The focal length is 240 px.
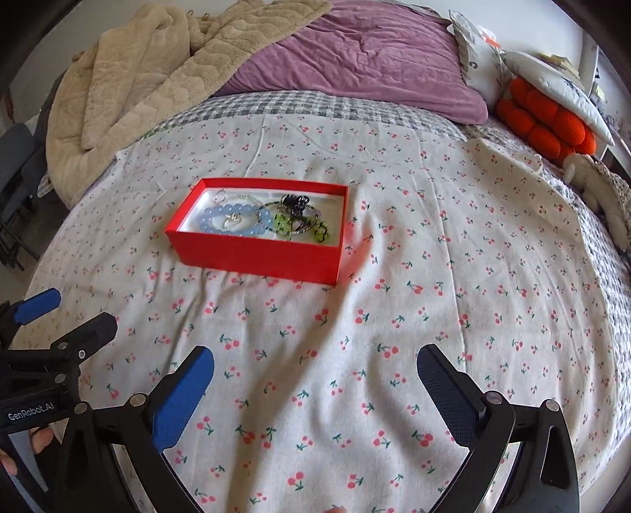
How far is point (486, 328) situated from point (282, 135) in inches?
16.66

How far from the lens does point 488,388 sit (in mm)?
176

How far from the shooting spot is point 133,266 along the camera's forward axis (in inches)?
9.63

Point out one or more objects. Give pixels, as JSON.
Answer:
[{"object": "thin silver chain", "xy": [240, 199]}]

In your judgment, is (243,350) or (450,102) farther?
(450,102)

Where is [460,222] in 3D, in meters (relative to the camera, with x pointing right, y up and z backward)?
(0.199, 0.077, -0.289)

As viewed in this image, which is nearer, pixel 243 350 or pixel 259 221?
pixel 243 350

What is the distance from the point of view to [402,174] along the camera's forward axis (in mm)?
325

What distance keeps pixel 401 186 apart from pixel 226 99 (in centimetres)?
48.7

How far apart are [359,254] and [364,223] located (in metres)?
0.049

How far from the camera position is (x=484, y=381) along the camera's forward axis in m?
0.180

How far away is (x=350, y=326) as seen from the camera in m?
0.216

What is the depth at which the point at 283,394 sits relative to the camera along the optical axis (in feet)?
0.583

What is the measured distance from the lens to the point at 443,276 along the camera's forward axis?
0.248 meters

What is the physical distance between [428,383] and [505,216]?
36.1 cm

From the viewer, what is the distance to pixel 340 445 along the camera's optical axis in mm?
158

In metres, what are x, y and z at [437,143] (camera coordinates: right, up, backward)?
(0.225, 0.253, -0.363)

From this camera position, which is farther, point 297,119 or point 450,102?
point 450,102
